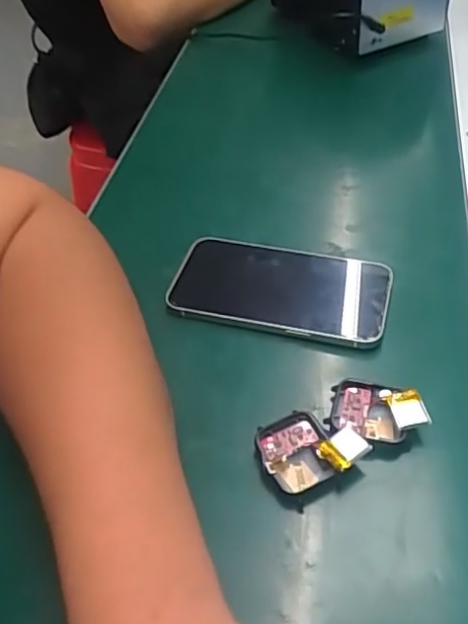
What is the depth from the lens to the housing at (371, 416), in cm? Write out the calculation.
Edges: (331, 406), (431, 421)
Actual span across the view ≈ 5.6 cm
Span in pixels = sqrt((431 - 331)^2 + (421 - 406)^2) = 101 px
Focal length ≈ 580 px
Distance = focal length * actual span / span in pixels = 580 * 5.6 / 101 = 32.2 cm
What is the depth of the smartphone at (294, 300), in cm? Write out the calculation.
Edges: (178, 271), (388, 308)
Actual span across the view ≈ 14.4 cm
Span in pixels = sqrt((388 - 178)^2 + (308 - 271)^2) = 213 px
Distance = focal length * actual span / span in pixels = 580 * 14.4 / 213 = 39.2 cm
